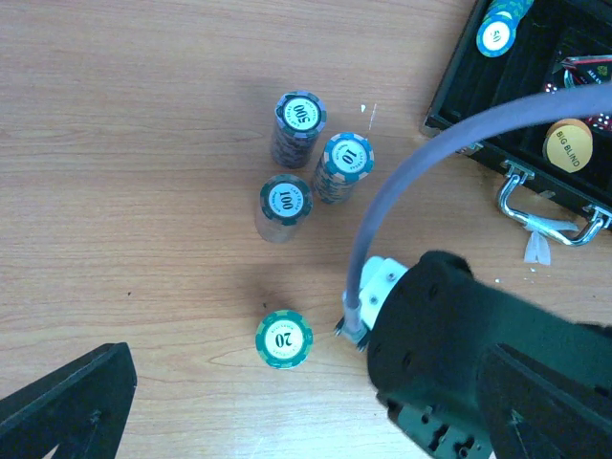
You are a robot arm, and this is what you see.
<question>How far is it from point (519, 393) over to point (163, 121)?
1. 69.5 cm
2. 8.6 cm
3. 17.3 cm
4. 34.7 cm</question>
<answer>4</answer>
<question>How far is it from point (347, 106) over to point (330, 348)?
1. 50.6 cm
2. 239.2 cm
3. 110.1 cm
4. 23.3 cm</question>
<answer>4</answer>
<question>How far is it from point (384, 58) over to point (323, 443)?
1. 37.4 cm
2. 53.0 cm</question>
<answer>1</answer>
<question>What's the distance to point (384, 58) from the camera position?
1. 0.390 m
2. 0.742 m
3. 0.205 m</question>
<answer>1</answer>
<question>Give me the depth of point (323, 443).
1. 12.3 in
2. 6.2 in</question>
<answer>1</answer>
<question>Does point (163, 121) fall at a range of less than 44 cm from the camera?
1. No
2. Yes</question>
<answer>2</answer>
